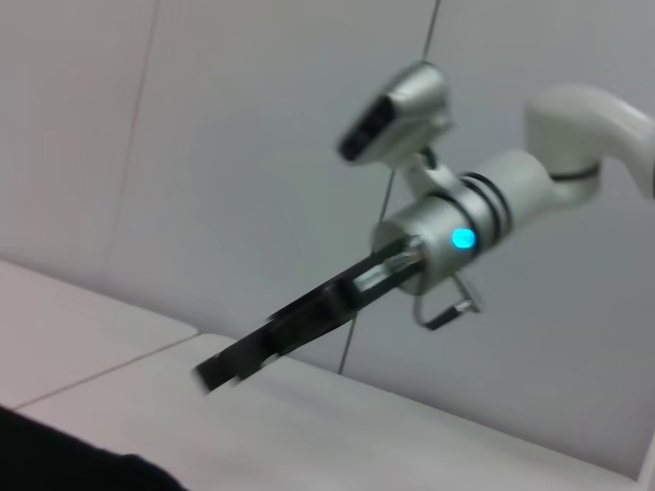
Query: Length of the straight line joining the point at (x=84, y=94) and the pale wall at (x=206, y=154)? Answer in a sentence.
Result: I get 200 millimetres.
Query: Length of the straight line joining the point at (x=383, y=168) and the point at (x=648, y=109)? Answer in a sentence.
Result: I get 306 millimetres.
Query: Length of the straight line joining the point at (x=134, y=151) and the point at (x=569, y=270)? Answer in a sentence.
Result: I get 591 millimetres.
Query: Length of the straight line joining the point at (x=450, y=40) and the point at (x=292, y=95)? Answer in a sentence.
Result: I get 208 millimetres.
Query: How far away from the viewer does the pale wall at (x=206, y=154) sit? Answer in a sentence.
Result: Its depth is about 847 millimetres.
